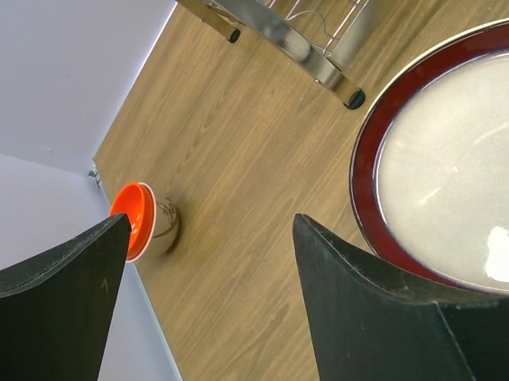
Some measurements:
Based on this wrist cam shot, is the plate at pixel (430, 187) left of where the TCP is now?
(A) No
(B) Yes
(A)
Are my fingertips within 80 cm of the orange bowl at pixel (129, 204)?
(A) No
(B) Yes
(B)
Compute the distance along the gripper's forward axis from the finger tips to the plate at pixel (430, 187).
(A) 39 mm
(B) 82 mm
(B)
